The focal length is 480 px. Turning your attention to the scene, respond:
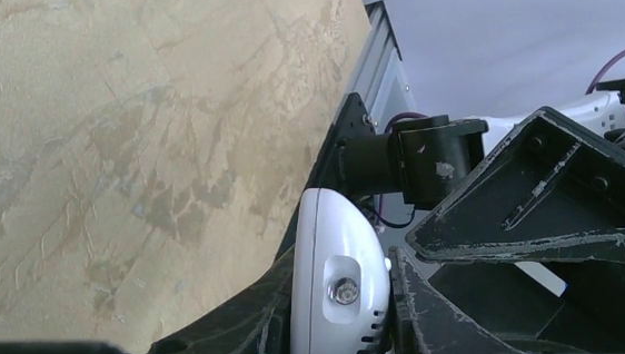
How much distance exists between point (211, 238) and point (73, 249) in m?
0.10

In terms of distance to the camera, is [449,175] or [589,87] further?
[589,87]

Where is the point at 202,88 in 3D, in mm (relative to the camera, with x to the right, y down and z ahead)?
(-74, -61, 342)

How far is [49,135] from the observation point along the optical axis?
0.24m

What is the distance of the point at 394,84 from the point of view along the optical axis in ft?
2.30

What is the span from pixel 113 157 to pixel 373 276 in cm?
21.3

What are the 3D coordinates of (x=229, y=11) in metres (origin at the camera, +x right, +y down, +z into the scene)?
(-0.062, -0.127, 0.377)

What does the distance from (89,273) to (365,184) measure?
281mm

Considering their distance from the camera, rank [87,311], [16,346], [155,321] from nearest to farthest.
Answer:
[16,346], [87,311], [155,321]

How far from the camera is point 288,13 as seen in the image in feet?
1.50

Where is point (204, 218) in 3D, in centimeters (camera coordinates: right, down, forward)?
(-7.0, 2.8, 33.0)

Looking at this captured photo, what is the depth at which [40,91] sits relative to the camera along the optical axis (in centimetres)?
24.4

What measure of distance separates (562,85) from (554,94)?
0.062 feet

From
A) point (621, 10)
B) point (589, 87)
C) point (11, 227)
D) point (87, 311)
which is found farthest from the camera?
point (589, 87)

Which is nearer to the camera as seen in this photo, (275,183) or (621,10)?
(275,183)

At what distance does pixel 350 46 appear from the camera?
578 mm

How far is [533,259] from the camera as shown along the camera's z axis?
0.16m

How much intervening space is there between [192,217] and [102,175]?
0.07 m

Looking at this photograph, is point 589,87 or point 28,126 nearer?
point 28,126

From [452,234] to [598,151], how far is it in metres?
0.07

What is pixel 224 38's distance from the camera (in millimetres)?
368

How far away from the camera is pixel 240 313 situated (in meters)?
0.09

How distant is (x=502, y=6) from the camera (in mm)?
630
